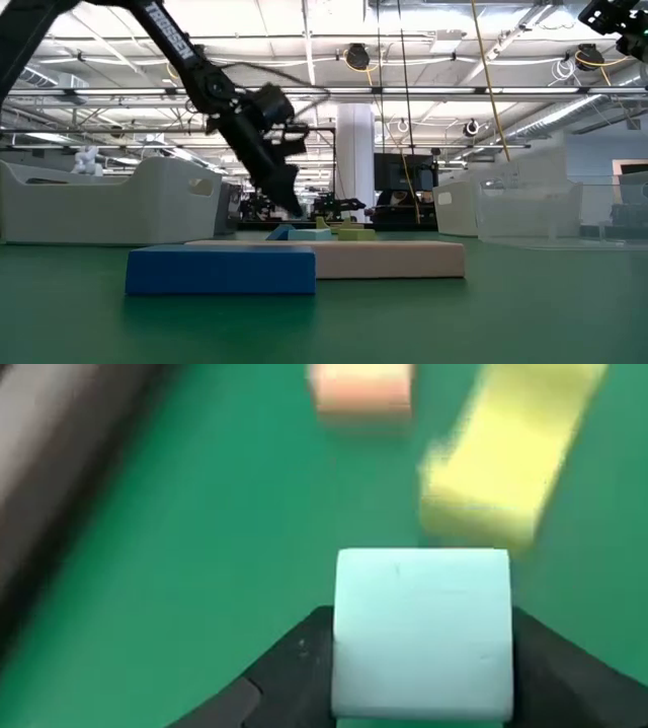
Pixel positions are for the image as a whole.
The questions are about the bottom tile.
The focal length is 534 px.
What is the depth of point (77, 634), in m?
0.162
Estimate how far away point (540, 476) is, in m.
0.138
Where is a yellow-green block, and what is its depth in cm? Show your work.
Pixel: (519, 419)
Edge pixels: (468, 398), (572, 443)
Apparent span = √((572 - 468)² + (443 - 398)²) = 113 px
Real span ≈ 3.1 cm
Depth = focal length · real span / apparent span = 534 · 3.1 / 113 = 14.6 cm
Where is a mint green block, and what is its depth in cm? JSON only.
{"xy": [424, 633], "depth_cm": 9.2}
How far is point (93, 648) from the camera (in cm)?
16.0
